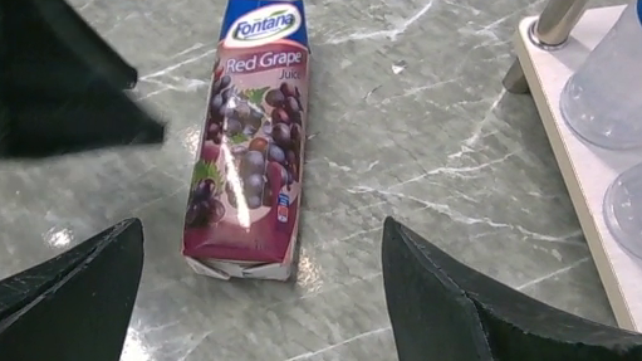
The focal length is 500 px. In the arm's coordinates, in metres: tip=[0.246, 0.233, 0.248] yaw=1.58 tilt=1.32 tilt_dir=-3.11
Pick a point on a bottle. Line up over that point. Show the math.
Bottle: at (637, 198)
Going straight down, the gripper lands at: (296, 335)
Gap right in the picture ~ 0.218 m
Gap up in the picture ~ 0.071 m
Picture right, in the arm's axes = (cos(yaw), sin(yaw)) = (cos(1.58), sin(1.58)) = (-0.009, 1.000)
Picture up, in the arm's axes = (-sin(yaw), cos(yaw)) = (-1.000, -0.009)
Move = gap right * picture right + gap up * picture up = 0.218 * (-0.009, 1.000) + 0.071 * (-1.000, -0.009) = (-0.073, 0.217) m
Goal = tip + move = (0.246, 0.233) + (-0.073, 0.217) = (0.173, 0.450) m
Length of the move = sqrt((-0.073)**2 + 0.217**2) = 0.229 m
Lined up already (within 0.02 m)? 0.229 >= 0.02, so no
